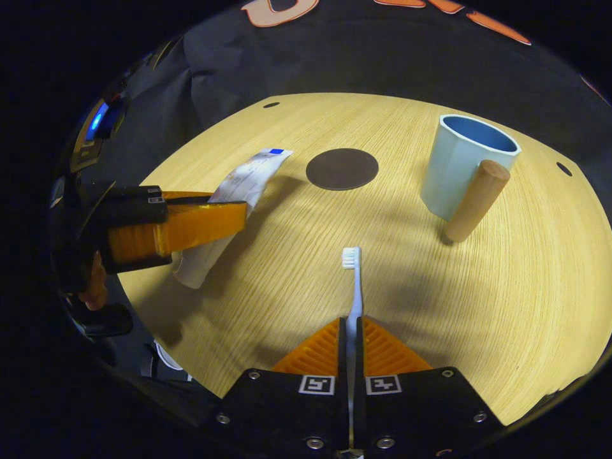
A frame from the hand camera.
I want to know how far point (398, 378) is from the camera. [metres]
Roughly 0.054 metres
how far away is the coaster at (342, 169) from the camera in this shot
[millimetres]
Roughly 243 millimetres
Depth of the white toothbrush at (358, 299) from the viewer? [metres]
Roughly 0.142 metres
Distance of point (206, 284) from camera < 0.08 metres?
No
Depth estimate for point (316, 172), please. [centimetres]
Roughly 25.0 centimetres
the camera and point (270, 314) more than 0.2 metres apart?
No
